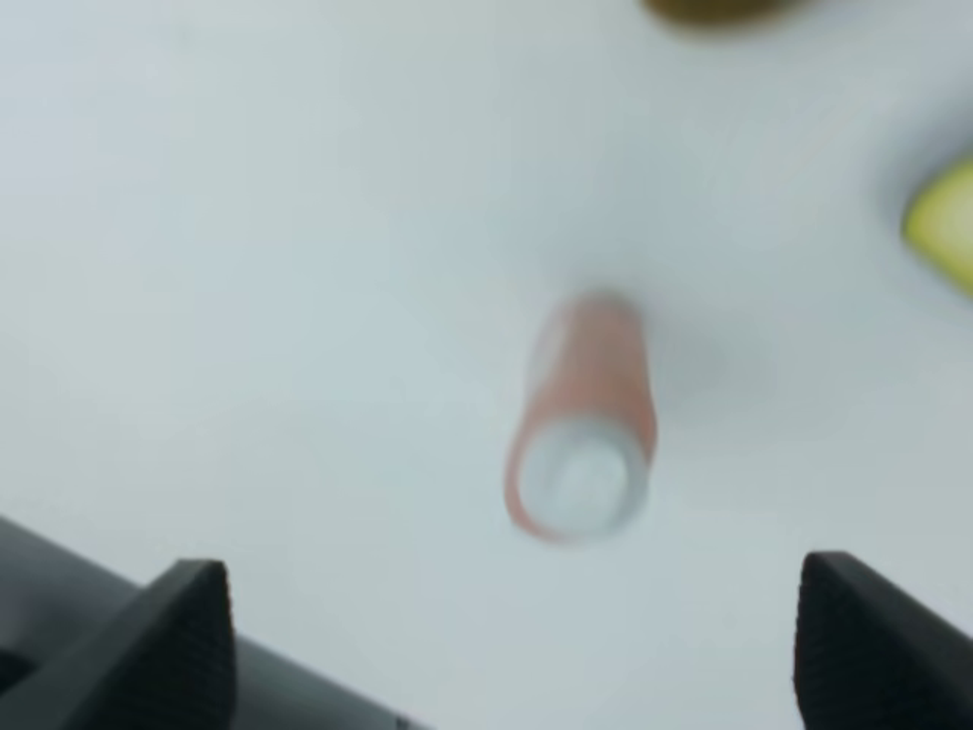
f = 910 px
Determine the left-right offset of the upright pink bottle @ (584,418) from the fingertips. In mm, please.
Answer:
Compared with the fingertips, the upright pink bottle @ (584,418) sits off to the side by 17 millimetres to the right.
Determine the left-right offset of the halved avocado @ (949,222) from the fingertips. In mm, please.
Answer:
Compared with the fingertips, the halved avocado @ (949,222) sits off to the side by 123 millimetres to the right.
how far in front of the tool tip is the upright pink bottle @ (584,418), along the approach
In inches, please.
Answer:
The remaining forward travel before the fingers are even with the upright pink bottle @ (584,418) is 3.0 inches.
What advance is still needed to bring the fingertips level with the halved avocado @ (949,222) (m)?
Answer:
The halved avocado @ (949,222) lies ahead of the gripper tips, along the gripper axis, by 0.151 metres.
